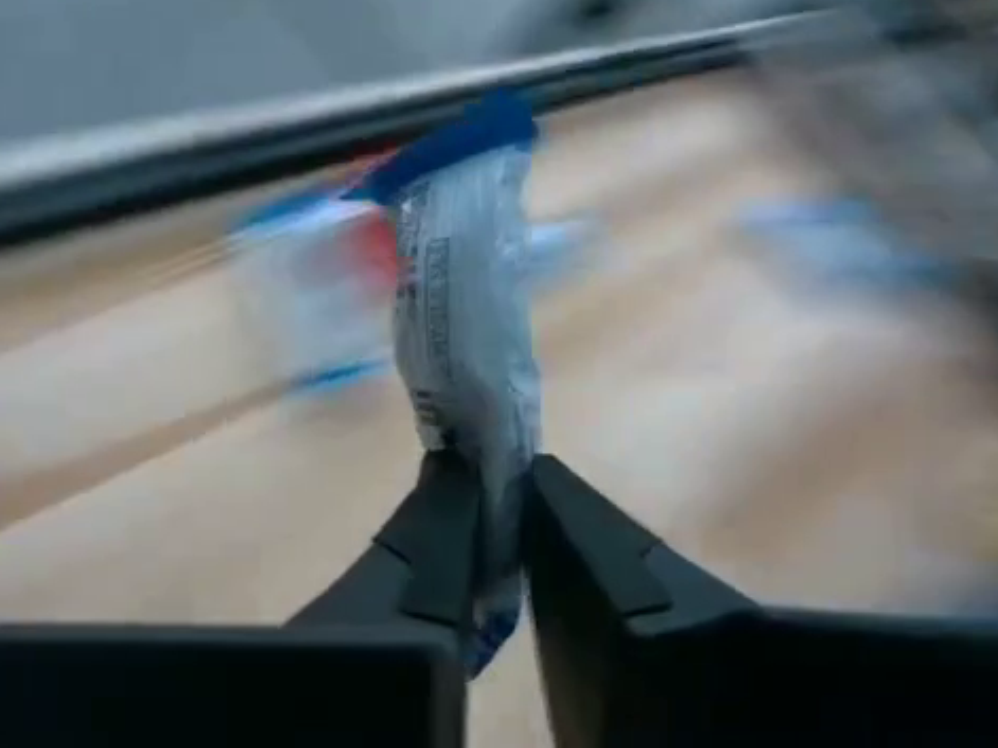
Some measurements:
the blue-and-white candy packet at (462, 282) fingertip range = 3.4 centimetres
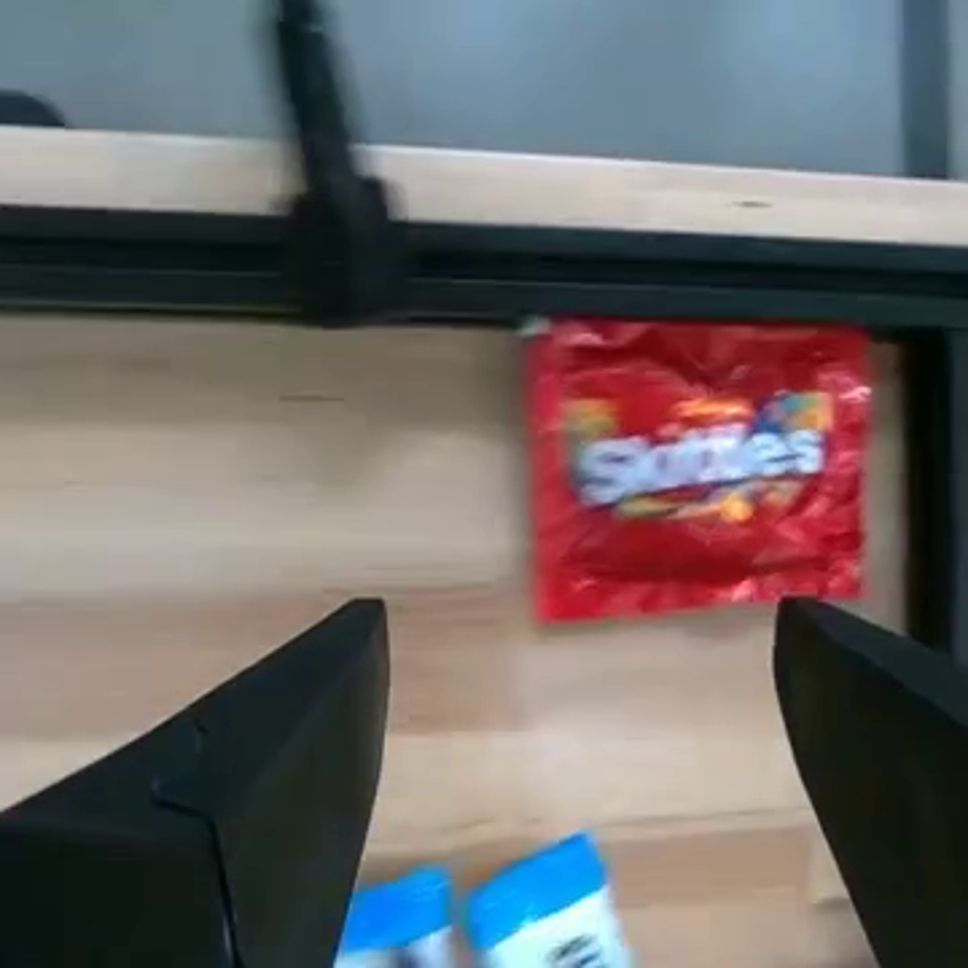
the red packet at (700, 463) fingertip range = 11.2 centimetres
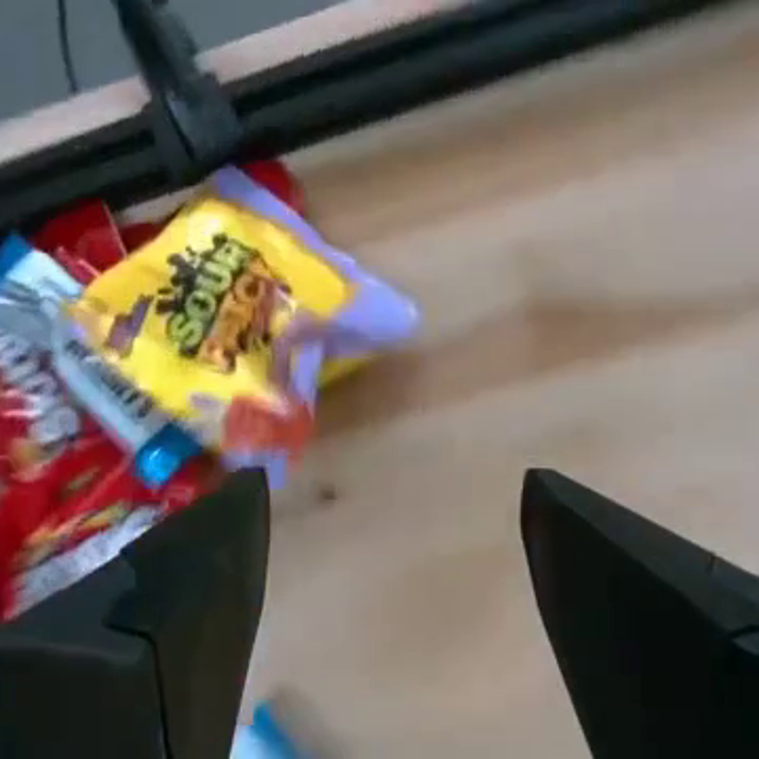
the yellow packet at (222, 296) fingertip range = 10.9 centimetres
